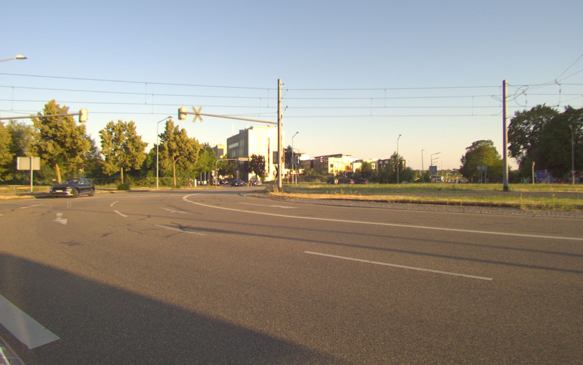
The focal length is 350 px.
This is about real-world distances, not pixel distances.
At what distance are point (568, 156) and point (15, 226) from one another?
291 feet

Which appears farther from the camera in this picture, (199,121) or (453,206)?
(199,121)

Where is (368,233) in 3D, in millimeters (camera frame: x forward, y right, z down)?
(8947, 1921, 1244)

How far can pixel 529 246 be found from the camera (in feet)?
24.2

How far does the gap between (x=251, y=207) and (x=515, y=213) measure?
10398mm

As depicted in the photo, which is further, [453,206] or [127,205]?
[127,205]

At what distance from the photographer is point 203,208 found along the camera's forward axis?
16.1 meters

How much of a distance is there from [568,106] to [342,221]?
275ft

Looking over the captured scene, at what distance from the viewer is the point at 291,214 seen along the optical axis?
532 inches

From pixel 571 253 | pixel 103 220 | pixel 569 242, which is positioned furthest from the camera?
pixel 103 220

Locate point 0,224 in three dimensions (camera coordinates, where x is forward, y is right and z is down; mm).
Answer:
(11413, -10062, 1404)

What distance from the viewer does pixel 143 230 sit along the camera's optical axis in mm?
9692

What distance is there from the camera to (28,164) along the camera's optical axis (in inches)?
1136

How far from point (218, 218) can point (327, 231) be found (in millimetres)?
4745

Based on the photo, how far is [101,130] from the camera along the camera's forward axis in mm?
43112

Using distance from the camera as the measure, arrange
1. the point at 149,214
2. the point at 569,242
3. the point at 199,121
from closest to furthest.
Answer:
the point at 569,242 < the point at 149,214 < the point at 199,121

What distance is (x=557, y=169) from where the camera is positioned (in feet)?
242

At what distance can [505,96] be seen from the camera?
28279 millimetres

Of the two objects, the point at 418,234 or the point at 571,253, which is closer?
the point at 571,253

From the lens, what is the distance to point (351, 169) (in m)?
78.8

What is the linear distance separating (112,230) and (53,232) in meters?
1.68

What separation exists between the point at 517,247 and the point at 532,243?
67 centimetres

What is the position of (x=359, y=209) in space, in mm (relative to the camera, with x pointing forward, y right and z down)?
(15074, 2879, 1103)
